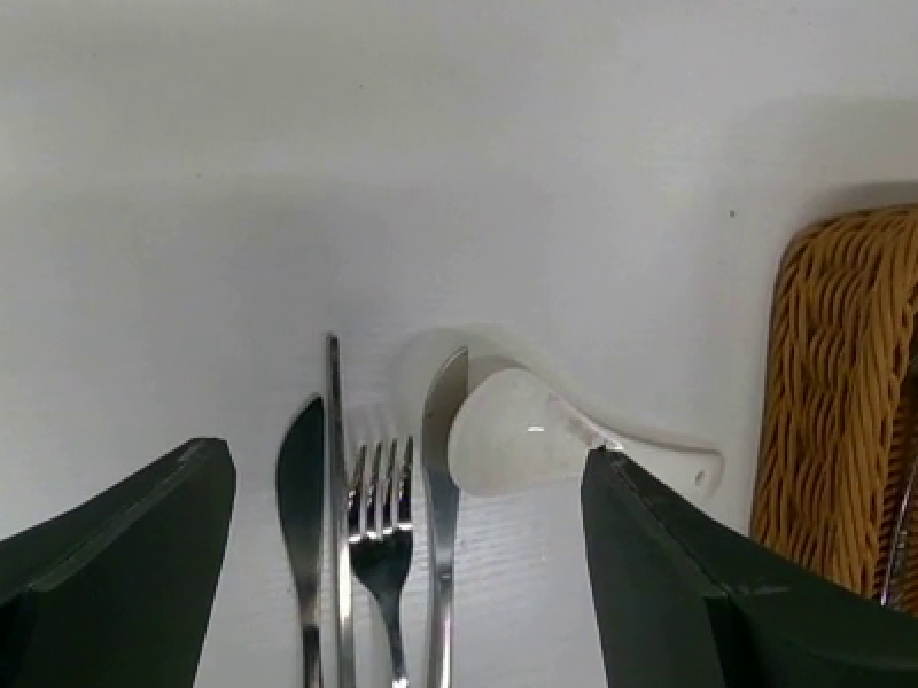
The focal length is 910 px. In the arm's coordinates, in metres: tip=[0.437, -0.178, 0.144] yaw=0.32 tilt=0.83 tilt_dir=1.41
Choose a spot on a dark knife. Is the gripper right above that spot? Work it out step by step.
Dark knife: pixel (301, 457)
Where the gripper would land: (221, 355)
Gap right in the picture ≈ 0.024 m
Gap up in the picture ≈ -0.033 m
Picture right, in the arm's axes = (cos(yaw), sin(yaw)) = (cos(0.32), sin(0.32)) = (0.949, 0.315)
Picture up, in the arm's axes = (-sin(yaw), cos(yaw)) = (-0.315, 0.949)
Move = gap right × picture right + gap up × picture up = 0.024 × (0.949, 0.315) + (-0.033) × (-0.315, 0.949) = (0.033, -0.024) m
New position = tip + move = (0.437, -0.178) + (0.033, -0.024) = (0.470, -0.202) m
Length of the move = √(0.033² + (-0.024)²) = 0.041 m
Lined up (within 0.02 m)? 0.041 ≥ 0.02, so no
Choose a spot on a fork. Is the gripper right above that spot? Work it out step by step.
Fork: pixel (382, 533)
Where the gripper would land: (221, 355)
Gap right in the picture ≈ 0.051 m
Gap up in the picture ≈ -0.062 m
Picture right, in the arm's axes = (cos(yaw), sin(yaw)) = (cos(0.32), sin(0.32)) = (0.949, 0.315)
Picture up, in the arm's axes = (-sin(yaw), cos(yaw)) = (-0.315, 0.949)
Move = gap right × picture right + gap up × picture up = 0.051 × (0.949, 0.315) + (-0.062) × (-0.315, 0.949) = (0.068, -0.043) m
New position = tip + move = (0.437, -0.178) + (0.068, -0.043) = (0.505, -0.221) m
Length of the move = √(0.068² + (-0.043)²) = 0.080 m
Lined up (within 0.02 m)? 0.080 ≥ 0.02, so no
